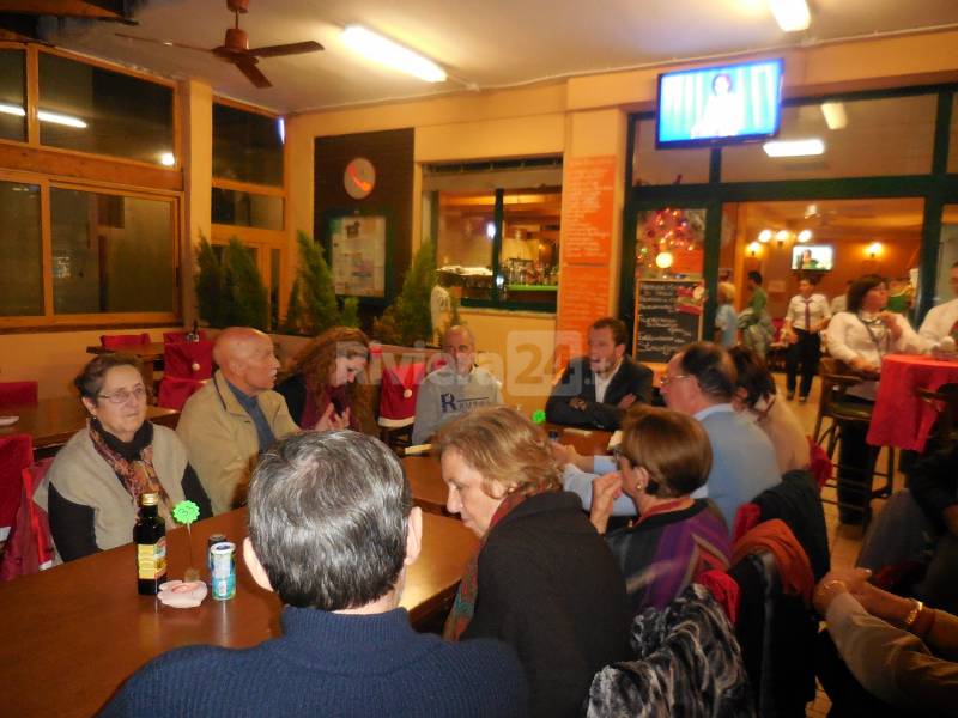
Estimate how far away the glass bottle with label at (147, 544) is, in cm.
167.5
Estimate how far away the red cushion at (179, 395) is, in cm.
443.8
